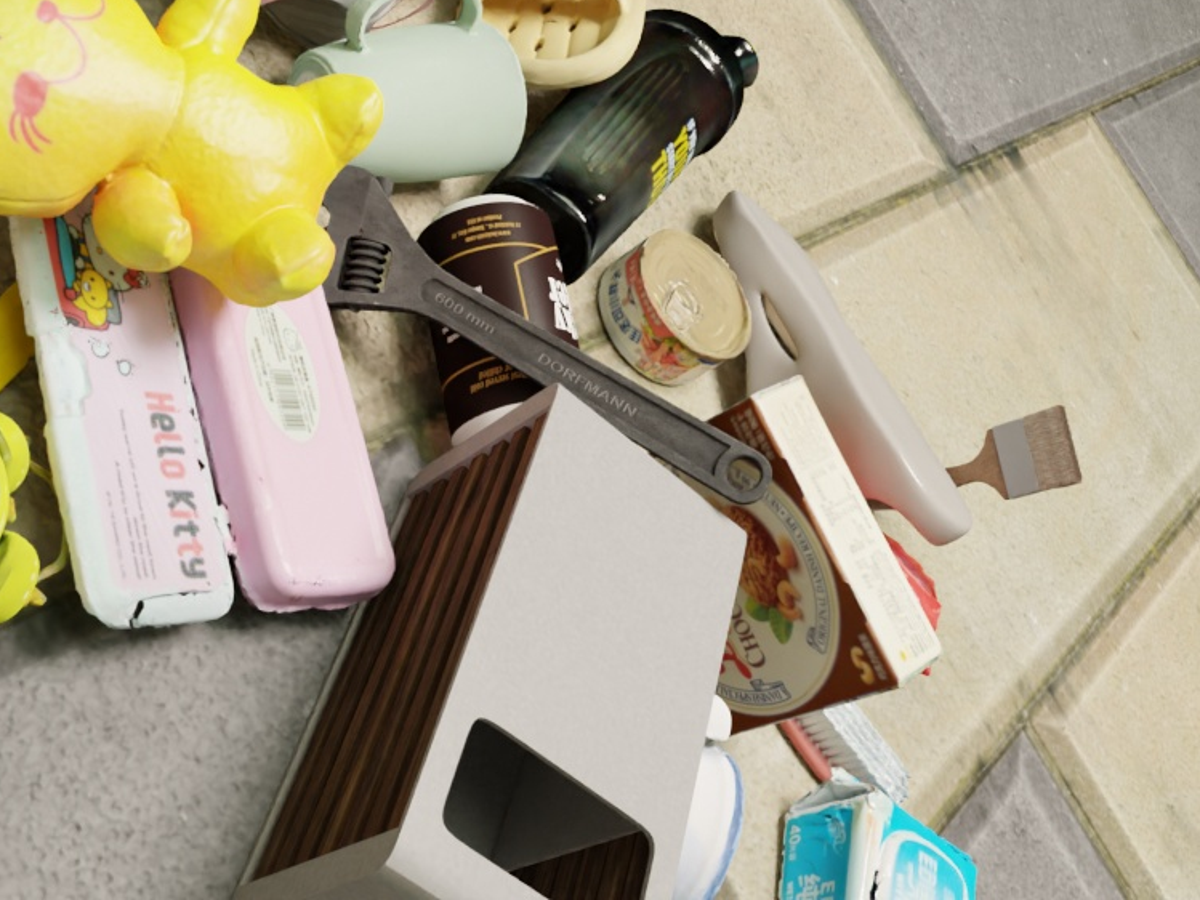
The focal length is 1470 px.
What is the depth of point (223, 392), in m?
0.60
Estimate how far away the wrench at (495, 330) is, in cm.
68.4
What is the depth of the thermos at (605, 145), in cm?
86.1
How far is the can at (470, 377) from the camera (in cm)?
73.6
